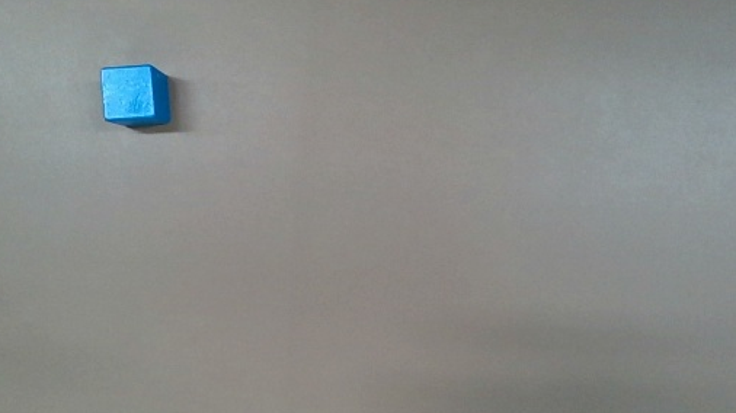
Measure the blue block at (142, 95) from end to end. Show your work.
True span: about 5.9 cm
Endpoints: (103, 98), (167, 94)
Span in pixels = sqrt((167 - 103)^2 + (98 - 94)^2) = 64 px
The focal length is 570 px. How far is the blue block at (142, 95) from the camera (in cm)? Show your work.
Distance = focal length * true span / span in pixels = 570 * 5.9 / 64 = 52.5 cm
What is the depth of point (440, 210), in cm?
56.6
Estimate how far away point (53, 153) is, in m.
0.578
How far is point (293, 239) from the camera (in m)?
0.575
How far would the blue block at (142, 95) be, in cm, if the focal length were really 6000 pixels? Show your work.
Distance = focal length * true span / span in pixels = 6000 * 5.9 / 64 = 553.1 cm
